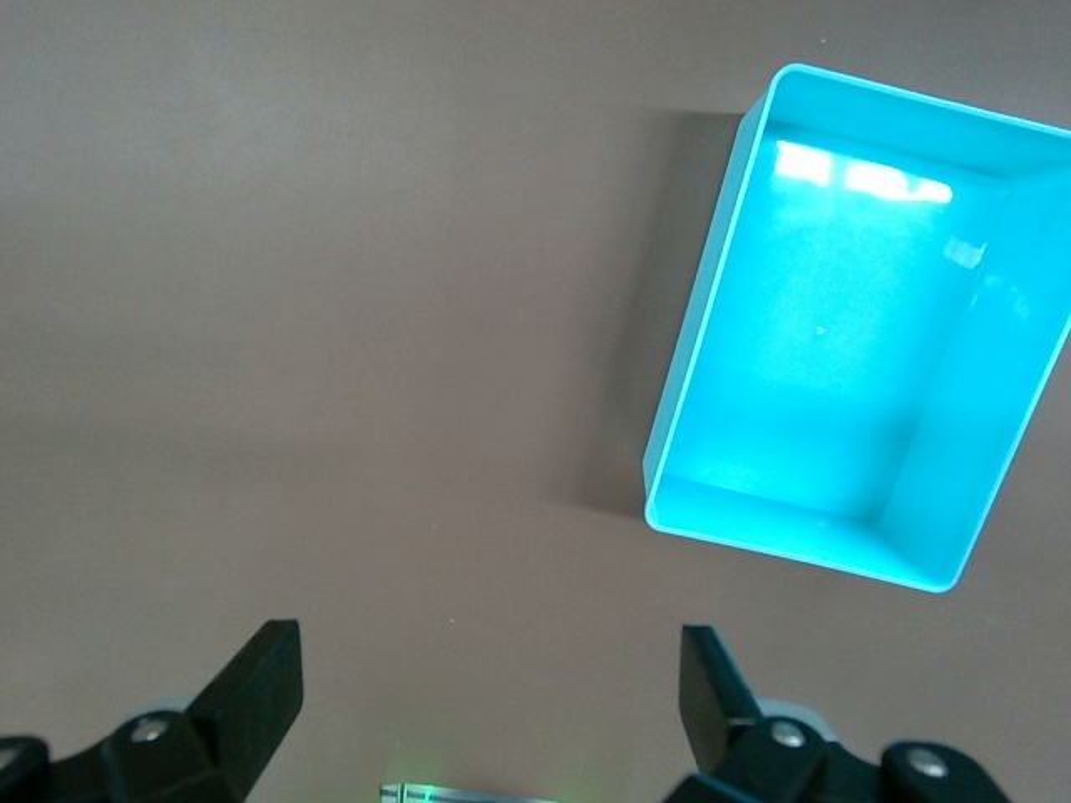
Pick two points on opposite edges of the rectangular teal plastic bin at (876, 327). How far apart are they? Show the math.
Physical size ≈ 31.9 cm
Edge pixels: (809, 561), (938, 98)
Apparent size = √((938 - 809)² + (561 - 98)²) = 481 px
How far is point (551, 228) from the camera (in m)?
0.52
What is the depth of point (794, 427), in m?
0.55
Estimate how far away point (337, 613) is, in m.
0.61
